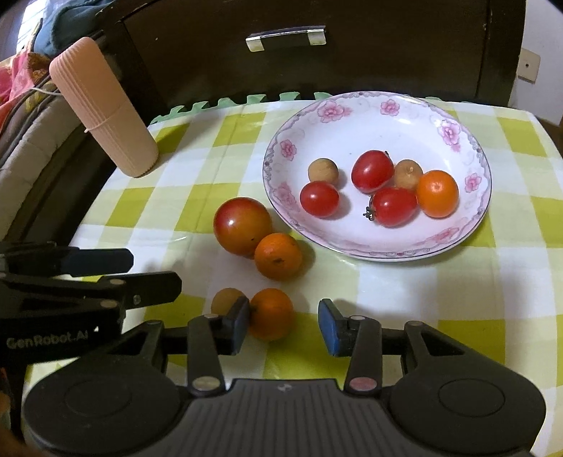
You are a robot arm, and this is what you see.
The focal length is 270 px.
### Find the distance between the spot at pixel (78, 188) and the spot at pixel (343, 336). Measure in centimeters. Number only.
39.9

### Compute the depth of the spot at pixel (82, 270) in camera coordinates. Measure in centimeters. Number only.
13.8

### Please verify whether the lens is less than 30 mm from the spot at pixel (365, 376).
no

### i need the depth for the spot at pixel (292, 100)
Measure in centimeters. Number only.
30.9

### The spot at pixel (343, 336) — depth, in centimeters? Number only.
9.3

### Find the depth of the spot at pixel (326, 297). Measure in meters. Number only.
0.177

